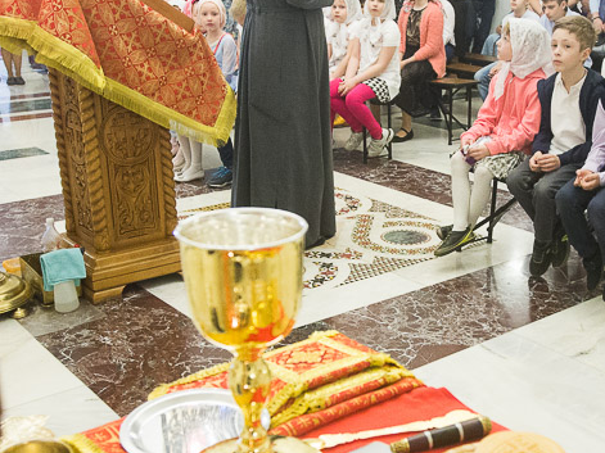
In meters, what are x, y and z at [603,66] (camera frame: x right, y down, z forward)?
(3.00, -1.59, 8.13)

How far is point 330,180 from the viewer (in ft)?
15.8

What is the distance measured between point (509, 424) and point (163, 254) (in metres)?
2.05

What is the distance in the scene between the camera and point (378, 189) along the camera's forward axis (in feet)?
20.1

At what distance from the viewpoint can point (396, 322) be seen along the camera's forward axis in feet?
12.5

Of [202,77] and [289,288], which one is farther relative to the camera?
[202,77]

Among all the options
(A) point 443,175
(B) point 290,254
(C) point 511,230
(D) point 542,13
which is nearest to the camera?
(B) point 290,254

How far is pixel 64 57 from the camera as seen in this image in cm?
356

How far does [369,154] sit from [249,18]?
9.97 ft

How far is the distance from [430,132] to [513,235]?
3472mm

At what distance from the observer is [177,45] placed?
12.9 feet

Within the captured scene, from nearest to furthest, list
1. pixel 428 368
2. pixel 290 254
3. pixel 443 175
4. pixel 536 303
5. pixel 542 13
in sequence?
pixel 290 254
pixel 428 368
pixel 536 303
pixel 443 175
pixel 542 13

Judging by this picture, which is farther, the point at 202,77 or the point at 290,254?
the point at 202,77

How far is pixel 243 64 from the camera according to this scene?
4.45 metres

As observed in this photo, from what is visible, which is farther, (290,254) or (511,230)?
(511,230)

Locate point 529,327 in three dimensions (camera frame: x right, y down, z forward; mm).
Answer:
(1051, 468, 3711)

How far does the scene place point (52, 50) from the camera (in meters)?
3.56

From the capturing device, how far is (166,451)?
1320mm

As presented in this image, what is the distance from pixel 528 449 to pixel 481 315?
283 centimetres

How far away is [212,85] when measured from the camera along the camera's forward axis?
13.5ft

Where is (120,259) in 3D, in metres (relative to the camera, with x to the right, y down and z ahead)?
(-0.86, 0.17, 4.11)

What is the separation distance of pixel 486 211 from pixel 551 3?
342 cm

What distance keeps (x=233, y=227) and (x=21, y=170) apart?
19.5 feet
